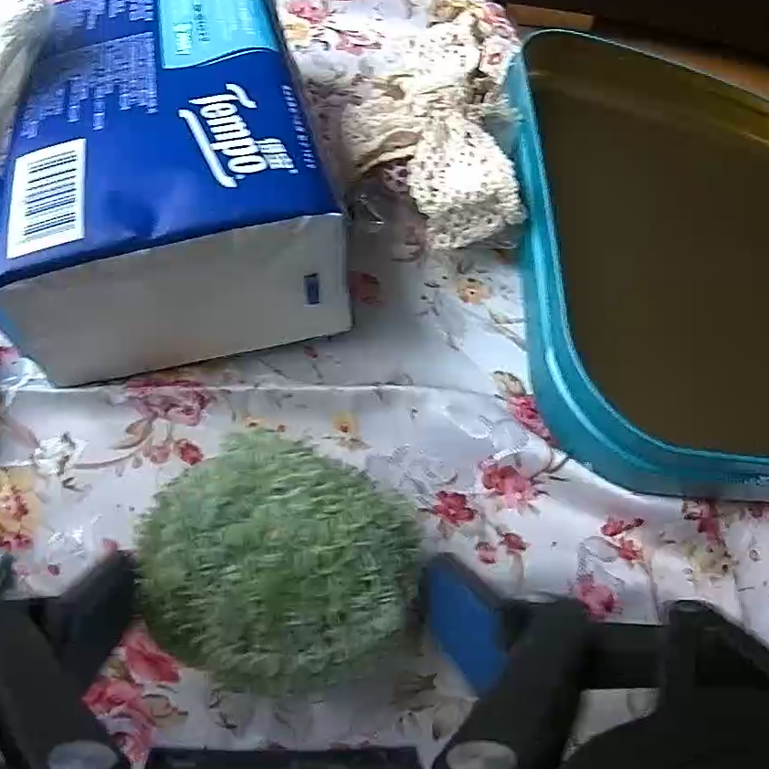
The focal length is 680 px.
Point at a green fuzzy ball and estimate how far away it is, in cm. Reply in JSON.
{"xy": [276, 561], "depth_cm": 12.2}
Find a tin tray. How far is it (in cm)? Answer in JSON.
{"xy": [758, 309], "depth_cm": 22.7}
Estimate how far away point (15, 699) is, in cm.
6.5
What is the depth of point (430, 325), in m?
0.214
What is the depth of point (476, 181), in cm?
20.2
